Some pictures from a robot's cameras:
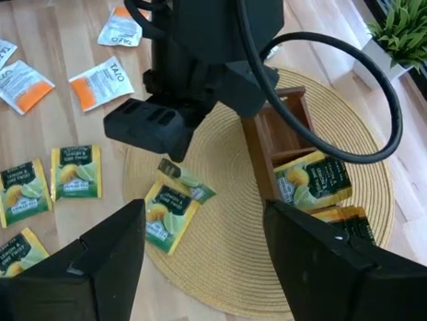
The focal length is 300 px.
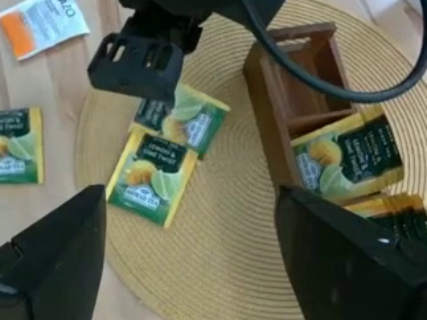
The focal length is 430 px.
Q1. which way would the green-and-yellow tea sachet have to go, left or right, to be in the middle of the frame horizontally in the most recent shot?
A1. right

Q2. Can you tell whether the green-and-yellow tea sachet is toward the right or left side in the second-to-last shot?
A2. left

